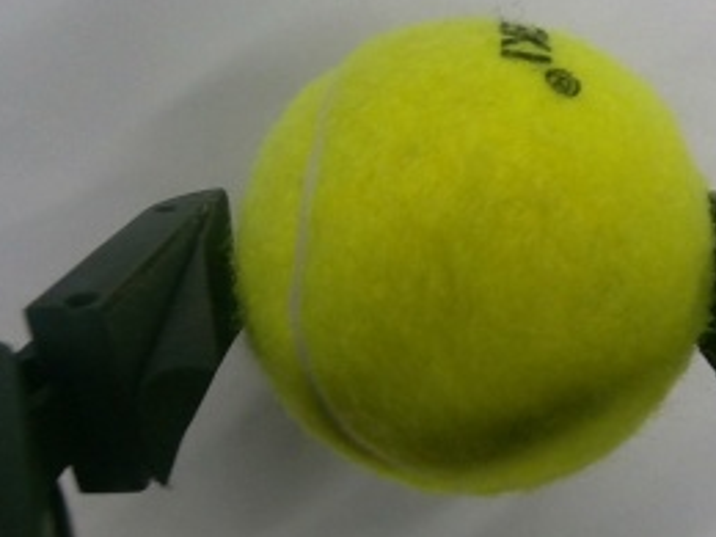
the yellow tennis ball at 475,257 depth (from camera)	5.7 centimetres
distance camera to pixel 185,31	11.2 centimetres
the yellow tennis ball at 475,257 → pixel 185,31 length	8.1 centimetres
